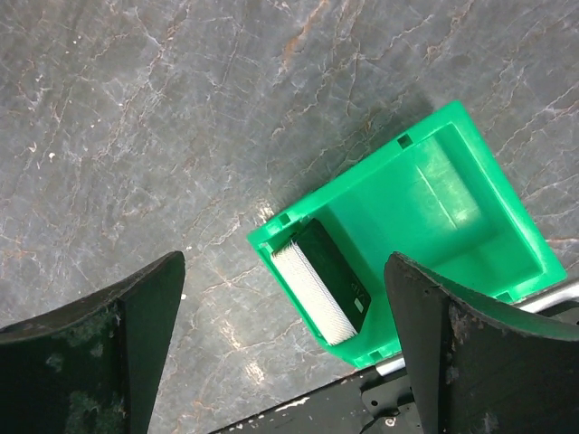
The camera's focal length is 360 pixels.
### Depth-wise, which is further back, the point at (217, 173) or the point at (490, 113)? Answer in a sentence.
Of the two, the point at (217, 173) and the point at (490, 113), the farther is the point at (217, 173).

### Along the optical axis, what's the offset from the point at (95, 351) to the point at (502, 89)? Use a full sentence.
The distance from the camera to the point at (502, 89) minus the distance to the point at (95, 351) comes out to 17.4 cm.

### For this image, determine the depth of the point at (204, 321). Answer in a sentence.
The distance between the lens and the point at (204, 321) is 37.0 cm.

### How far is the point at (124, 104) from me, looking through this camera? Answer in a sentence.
The distance from the camera to the point at (124, 104) is 33.6 cm.

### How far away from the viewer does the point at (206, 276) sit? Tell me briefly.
The depth of the point at (206, 276) is 35.7 cm.

